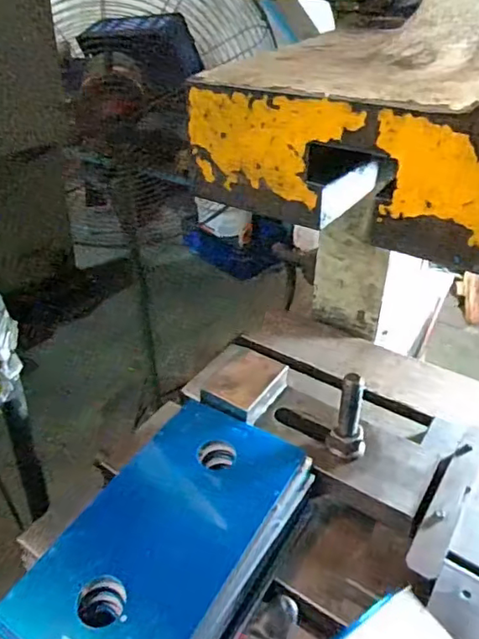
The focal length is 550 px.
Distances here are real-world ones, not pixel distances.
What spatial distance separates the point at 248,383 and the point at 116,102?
0.852 meters

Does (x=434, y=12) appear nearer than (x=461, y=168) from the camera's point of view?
No

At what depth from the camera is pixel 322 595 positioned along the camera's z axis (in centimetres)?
54.7

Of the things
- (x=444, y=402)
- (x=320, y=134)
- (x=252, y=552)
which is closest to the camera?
(x=320, y=134)

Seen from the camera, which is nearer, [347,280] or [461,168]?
[461,168]

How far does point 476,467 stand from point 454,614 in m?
0.157

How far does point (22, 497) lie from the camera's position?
0.742 m

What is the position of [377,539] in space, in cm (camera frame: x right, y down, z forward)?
(13.4, 21.3, 58.2)

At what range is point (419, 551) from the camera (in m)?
0.515

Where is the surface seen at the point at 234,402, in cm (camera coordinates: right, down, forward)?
(-0.8, 8.6, 61.3)

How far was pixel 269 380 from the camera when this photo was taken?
657 millimetres

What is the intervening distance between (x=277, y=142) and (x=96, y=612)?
1.374ft

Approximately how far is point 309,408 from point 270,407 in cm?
5.1

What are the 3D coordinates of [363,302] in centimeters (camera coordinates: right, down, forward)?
(18.4, -3.1, 85.2)

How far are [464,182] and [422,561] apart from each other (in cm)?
39.6

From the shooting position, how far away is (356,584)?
549mm

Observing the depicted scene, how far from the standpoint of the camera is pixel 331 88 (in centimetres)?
23.2

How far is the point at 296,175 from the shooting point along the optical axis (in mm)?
254

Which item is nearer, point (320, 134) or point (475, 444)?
point (320, 134)

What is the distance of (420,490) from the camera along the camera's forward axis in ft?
1.893

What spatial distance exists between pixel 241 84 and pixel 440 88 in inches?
3.37

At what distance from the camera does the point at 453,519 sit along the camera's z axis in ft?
1.784

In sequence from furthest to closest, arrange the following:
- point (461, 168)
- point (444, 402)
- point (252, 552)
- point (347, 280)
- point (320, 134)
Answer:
point (347, 280)
point (444, 402)
point (252, 552)
point (320, 134)
point (461, 168)
